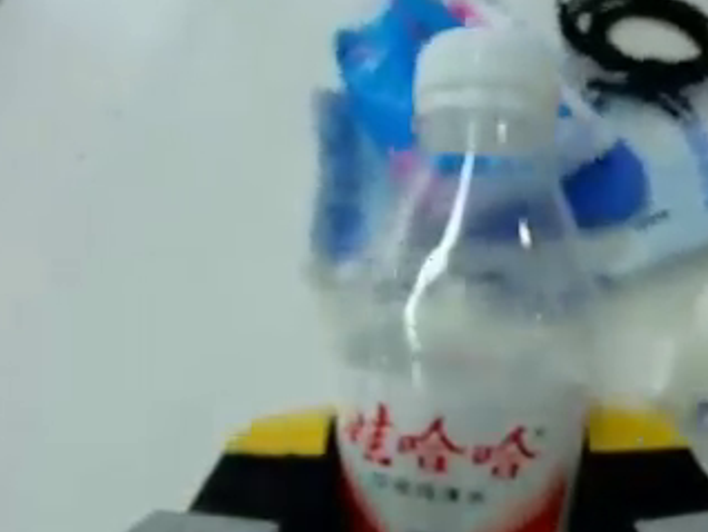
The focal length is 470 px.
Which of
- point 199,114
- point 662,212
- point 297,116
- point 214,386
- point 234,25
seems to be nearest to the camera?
point 662,212

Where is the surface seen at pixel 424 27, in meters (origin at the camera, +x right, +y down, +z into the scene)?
(0.030, -0.112, 0.202)

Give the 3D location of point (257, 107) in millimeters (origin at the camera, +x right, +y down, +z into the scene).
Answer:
(-63, -96, 280)

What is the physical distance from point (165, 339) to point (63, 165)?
0.189 metres

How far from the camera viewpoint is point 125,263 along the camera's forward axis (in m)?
0.265

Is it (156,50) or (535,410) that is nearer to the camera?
(535,410)

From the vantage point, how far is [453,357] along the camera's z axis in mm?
72

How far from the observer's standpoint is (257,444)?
0.095m

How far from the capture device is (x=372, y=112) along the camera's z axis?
215 mm

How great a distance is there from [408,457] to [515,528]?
2.4 cm

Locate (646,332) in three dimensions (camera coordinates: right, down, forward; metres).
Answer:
(0.125, 0.033, 0.177)

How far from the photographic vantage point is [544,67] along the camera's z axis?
80mm

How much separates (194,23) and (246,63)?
0.090 meters

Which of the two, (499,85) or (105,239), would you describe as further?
(105,239)

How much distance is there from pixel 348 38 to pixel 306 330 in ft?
0.501

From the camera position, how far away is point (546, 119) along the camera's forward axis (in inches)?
3.22

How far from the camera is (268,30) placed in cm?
30.7

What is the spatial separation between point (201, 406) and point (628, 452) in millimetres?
197

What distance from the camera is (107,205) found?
28.6cm

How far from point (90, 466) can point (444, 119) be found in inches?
10.49

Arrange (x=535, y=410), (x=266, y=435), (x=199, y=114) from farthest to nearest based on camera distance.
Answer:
(x=199, y=114) > (x=266, y=435) > (x=535, y=410)

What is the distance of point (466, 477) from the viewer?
0.071 metres

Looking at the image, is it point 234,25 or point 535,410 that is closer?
point 535,410
